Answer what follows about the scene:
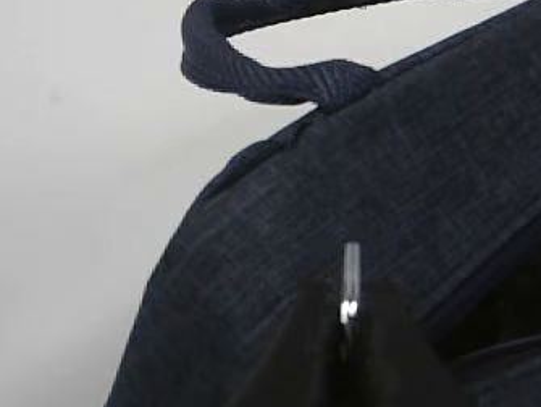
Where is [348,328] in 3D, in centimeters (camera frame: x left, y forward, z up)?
(-1.0, 10.3, -1.6)

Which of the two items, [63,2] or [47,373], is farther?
[63,2]

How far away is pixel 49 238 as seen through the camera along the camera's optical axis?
0.43m

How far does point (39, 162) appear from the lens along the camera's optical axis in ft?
1.52

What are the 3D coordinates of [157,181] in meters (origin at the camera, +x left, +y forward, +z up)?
(0.063, 0.455, 0.012)

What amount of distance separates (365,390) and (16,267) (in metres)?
0.35

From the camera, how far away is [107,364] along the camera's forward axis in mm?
384

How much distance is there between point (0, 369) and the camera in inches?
15.08

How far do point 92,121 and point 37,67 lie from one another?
0.06m

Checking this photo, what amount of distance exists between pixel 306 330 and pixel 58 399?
0.30 metres

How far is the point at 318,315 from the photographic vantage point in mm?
105

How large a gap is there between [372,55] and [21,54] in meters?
0.22

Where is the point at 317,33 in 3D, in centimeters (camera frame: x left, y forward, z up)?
(-3.2, 53.3, 11.6)

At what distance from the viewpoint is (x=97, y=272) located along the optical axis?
0.42 meters

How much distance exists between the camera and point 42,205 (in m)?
0.44

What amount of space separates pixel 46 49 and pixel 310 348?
46.4 cm

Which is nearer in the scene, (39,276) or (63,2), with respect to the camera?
(39,276)

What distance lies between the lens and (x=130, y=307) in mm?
404

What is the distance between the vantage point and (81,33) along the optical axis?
1.742 ft

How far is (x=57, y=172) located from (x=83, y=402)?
5.60 inches
